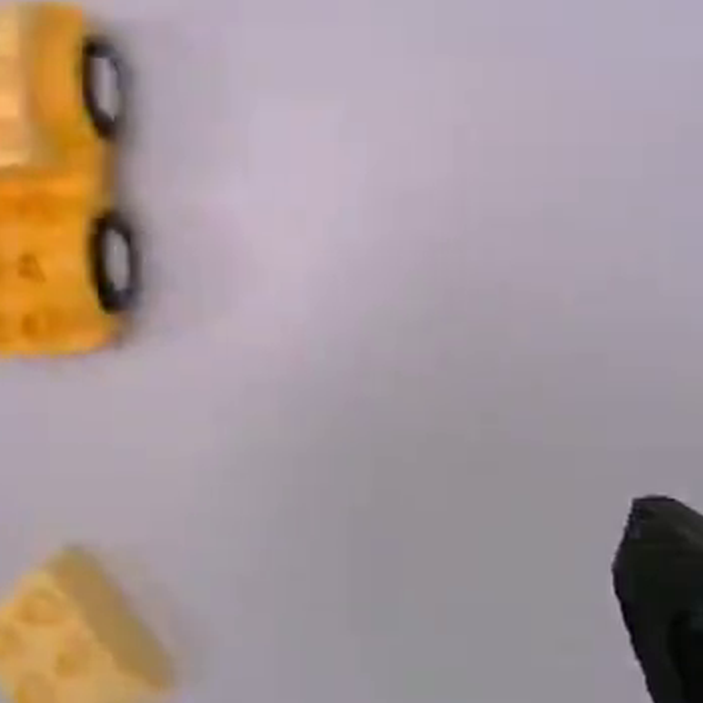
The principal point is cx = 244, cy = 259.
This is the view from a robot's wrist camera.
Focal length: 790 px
Question: in camera coordinates (x right, y up, z backward), what is the position of the yellow car? use meters.
Answer: (-0.058, 0.041, -0.194)

